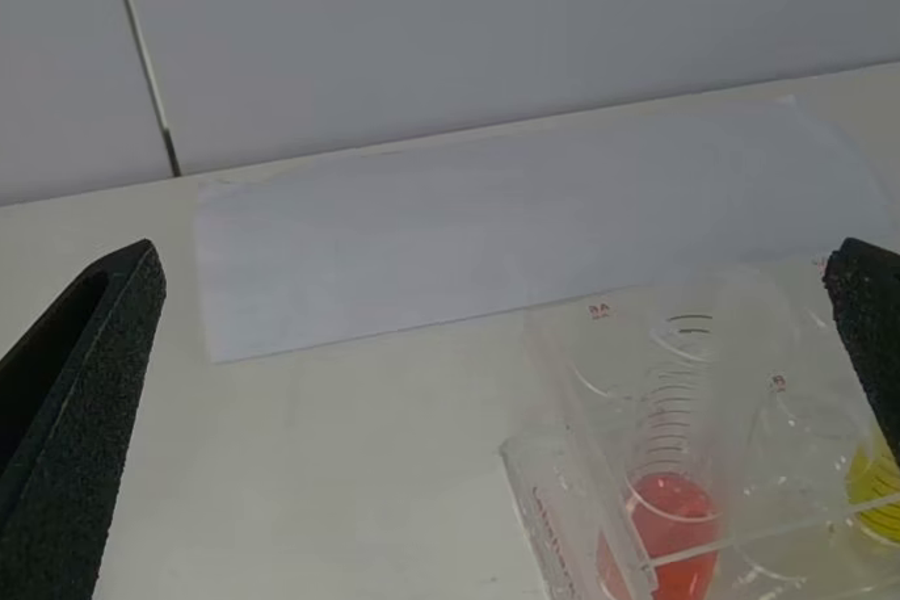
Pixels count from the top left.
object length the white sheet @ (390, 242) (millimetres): 309
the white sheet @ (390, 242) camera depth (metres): 0.362
